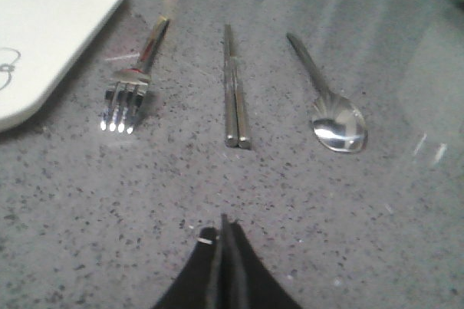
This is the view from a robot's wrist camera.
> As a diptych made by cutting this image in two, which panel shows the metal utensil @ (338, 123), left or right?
right
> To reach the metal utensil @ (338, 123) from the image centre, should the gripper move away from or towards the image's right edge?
towards
